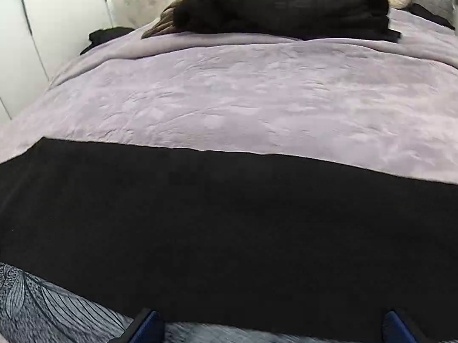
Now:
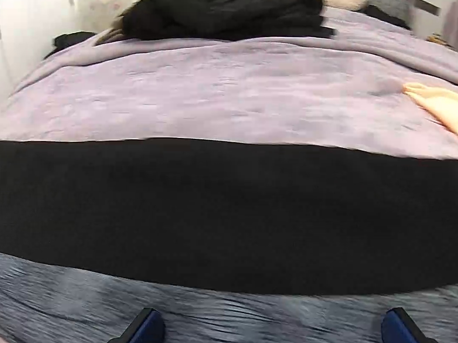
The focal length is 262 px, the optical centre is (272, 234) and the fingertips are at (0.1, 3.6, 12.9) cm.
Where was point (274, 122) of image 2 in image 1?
[396, 145]
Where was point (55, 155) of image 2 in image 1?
[128, 162]
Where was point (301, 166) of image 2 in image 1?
[438, 205]
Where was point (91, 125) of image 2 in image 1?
[172, 126]
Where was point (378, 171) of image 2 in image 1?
out of view
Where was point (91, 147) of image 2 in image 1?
[184, 157]
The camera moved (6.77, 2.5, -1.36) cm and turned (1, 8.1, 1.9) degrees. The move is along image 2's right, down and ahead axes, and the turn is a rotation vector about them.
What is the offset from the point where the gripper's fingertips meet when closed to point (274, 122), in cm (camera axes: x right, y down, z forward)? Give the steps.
In image 1: (396, 145)
Lens distortion: too large to triangulate
Depth by eye: about 21.1 cm
Right of the camera: about 0.2 cm
Down from the camera: about -9.7 cm
From the fingertips = (right, down, depth) - fingertips = (0.2, -9.7, 21.1) - (0.1, 3.6, 12.9) = (0.1, -13.3, 8.2) cm
If I closed now, would that point be between the fingertips? no
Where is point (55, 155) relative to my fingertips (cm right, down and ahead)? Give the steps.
In image 1: (128, 162)
Lens distortion: too large to triangulate
Depth by eye: about 17.2 cm
Right of the camera: about -20.2 cm
Down from the camera: about -7.4 cm
From the fingertips = (right, down, depth) - fingertips = (-20.2, -7.4, 17.2) - (0.1, 3.6, 12.9) = (-20.3, -11.0, 4.3) cm
If I closed now, would that point be between the fingertips? no
